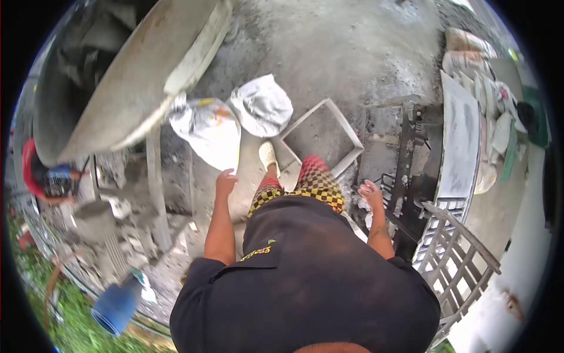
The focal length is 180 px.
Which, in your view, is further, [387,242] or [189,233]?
[189,233]

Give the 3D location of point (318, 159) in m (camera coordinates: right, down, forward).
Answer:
(0.163, -0.121, 0.779)

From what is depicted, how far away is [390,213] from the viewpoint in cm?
90.3

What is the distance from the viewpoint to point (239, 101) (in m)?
0.871

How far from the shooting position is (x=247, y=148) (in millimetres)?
1223

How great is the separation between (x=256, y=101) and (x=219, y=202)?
0.683 meters

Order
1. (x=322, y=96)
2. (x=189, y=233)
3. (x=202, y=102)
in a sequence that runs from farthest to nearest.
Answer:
1. (x=189, y=233)
2. (x=322, y=96)
3. (x=202, y=102)

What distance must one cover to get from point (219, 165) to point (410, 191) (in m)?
1.223

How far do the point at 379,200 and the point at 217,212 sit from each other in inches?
21.27

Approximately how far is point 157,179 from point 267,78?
933 mm

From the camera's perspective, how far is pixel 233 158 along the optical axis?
121.2 centimetres

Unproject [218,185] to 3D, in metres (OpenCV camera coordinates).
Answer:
(-0.214, -0.003, 0.599)

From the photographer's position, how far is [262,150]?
4.078 ft

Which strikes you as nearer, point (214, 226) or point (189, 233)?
point (214, 226)

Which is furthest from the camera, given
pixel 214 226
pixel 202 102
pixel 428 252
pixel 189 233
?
pixel 189 233

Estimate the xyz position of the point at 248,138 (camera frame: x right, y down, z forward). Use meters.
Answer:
(-0.221, -0.328, 1.186)

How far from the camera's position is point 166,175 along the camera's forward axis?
128.4 centimetres

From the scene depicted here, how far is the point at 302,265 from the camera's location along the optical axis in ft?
0.702

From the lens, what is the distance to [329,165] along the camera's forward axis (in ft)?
4.436

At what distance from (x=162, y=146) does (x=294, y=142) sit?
106.3 centimetres

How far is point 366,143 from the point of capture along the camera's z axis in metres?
1.323

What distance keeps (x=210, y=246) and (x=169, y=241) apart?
77.7 centimetres

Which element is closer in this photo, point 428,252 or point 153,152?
point 428,252
